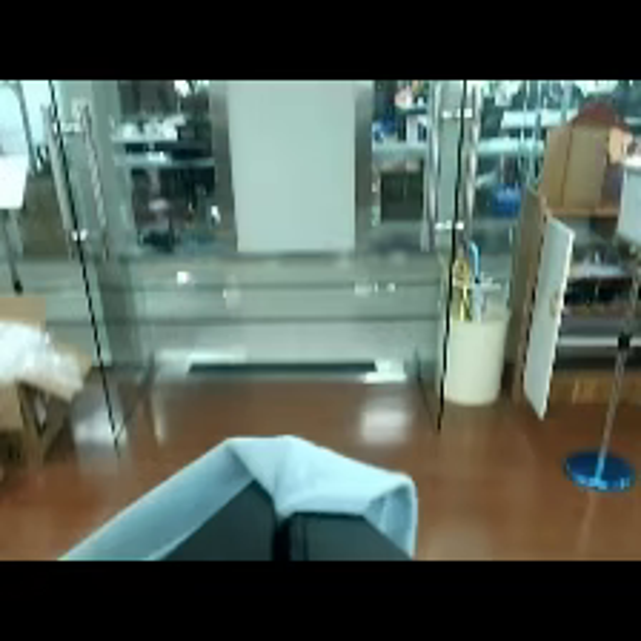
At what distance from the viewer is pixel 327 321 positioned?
7.601 ft

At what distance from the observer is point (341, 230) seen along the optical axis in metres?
2.222

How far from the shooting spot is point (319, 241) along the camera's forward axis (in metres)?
2.242

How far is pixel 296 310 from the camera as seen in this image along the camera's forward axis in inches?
91.10

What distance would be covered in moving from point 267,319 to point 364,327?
0.345m

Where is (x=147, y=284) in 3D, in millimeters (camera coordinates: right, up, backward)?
(-459, 254, -2308)

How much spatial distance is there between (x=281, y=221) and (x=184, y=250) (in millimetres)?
350

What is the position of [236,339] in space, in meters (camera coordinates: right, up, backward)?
(-0.151, 0.064, -2.371)

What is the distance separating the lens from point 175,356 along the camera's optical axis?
242.3 centimetres

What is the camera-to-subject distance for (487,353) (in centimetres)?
197.9

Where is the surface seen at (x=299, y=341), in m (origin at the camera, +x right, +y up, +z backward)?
(0.076, 0.054, -2.355)

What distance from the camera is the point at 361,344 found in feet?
7.642

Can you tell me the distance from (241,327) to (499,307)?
0.883m

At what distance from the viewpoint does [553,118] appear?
1.905 meters

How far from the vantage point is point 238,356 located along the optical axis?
2386 millimetres
